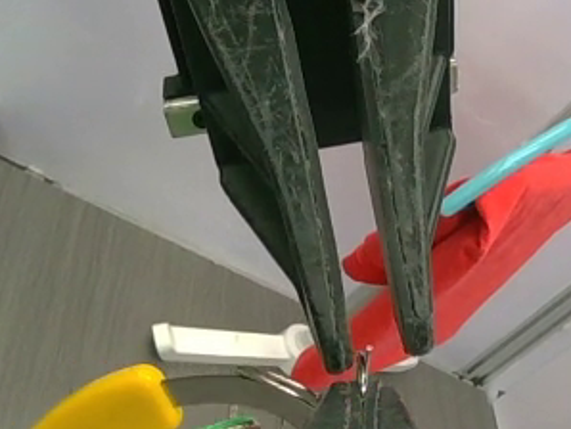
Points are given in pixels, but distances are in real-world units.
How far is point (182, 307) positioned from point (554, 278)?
49.5cm

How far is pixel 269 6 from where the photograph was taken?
15.2 cm

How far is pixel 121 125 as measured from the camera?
2.684 feet

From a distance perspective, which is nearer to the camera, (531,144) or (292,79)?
(292,79)

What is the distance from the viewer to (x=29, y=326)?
670 mm

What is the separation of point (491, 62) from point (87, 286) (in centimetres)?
46.2

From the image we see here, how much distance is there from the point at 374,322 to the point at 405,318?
428 millimetres

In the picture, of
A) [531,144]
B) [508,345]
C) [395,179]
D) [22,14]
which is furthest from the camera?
[508,345]

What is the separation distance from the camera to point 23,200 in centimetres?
77.3

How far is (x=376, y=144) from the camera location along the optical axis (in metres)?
0.150

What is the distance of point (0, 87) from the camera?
2.599 feet

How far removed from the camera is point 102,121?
2.674ft

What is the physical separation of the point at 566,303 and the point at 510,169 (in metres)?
0.590

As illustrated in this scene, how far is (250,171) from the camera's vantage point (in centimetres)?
18.8

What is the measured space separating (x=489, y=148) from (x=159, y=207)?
0.380m

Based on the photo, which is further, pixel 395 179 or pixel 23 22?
pixel 23 22

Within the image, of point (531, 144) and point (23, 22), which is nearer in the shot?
point (531, 144)

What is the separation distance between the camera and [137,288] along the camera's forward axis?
30.62 inches

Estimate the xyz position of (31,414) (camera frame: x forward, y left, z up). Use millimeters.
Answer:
(610, 202, -160)

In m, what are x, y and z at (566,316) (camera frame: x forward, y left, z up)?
(0.983, -0.382, -0.138)

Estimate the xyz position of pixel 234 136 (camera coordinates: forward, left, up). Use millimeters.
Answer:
(173, 11, 17)

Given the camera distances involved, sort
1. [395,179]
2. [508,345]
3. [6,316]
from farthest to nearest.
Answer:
[508,345]
[6,316]
[395,179]

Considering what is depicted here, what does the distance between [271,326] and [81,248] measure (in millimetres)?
223
